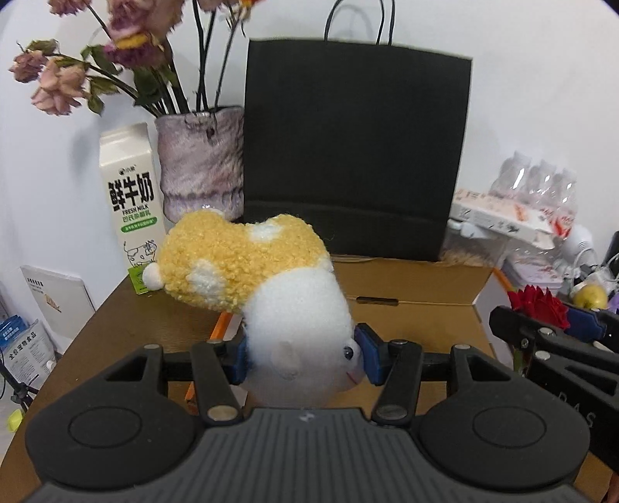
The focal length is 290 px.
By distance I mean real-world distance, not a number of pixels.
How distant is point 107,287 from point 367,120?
71.3 cm

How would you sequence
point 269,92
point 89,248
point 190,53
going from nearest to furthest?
point 269,92 → point 190,53 → point 89,248

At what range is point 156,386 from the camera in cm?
6.7

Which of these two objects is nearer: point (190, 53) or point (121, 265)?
point (190, 53)

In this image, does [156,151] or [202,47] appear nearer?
[202,47]

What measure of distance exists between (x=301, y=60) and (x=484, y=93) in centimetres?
28.5

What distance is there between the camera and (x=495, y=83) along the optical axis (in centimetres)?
31.2

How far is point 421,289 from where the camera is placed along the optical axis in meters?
0.364

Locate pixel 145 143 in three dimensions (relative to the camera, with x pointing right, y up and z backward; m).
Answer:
(-0.204, 0.144, -0.300)

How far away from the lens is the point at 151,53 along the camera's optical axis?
0.636 ft

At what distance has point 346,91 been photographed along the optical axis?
269 mm

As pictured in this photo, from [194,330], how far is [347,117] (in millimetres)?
302

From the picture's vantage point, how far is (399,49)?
23.4 centimetres

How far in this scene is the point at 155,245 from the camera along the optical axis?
13.91 inches

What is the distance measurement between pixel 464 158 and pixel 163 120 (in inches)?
16.93

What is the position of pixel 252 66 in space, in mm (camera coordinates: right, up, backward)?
(-62, 212, -265)

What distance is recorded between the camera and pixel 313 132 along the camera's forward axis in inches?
11.68

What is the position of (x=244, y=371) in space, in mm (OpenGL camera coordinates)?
(-25, -45, -107)

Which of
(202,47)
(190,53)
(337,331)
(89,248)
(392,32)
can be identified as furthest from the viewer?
(89,248)

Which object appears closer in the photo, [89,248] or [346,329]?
[346,329]

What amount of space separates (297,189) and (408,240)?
0.487 ft

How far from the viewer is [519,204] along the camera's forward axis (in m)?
0.339

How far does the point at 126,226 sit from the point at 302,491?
1.231 ft
